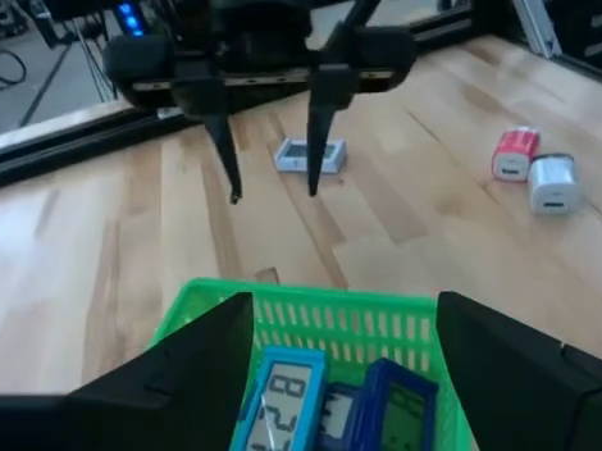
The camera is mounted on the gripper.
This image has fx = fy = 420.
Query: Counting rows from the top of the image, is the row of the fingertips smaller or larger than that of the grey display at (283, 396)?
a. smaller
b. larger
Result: a.
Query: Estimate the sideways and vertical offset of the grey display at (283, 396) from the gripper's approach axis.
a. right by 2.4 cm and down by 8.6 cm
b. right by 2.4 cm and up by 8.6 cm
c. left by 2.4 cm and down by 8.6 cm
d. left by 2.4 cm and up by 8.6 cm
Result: c.
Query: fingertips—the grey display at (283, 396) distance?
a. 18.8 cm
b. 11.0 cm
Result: b.
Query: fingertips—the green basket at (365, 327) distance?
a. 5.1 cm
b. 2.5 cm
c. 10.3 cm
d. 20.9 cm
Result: c.
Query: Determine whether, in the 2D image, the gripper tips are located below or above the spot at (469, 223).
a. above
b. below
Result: b.
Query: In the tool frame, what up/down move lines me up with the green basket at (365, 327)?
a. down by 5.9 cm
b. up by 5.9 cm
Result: a.
